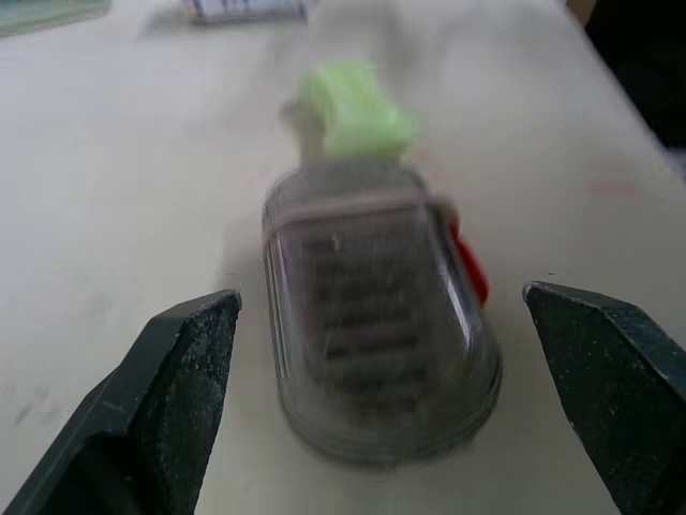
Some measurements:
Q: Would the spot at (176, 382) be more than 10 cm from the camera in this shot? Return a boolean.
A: false
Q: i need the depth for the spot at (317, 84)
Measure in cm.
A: Approximately 25.3 cm.
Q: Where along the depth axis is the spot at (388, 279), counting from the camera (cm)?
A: The spot at (388, 279) sits about 13.1 cm away.
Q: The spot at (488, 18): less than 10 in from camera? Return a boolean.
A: false
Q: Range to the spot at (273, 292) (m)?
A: It's roughly 0.134 m from the lens.
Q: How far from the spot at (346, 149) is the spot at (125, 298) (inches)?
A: About 5.0 in, straight-line.
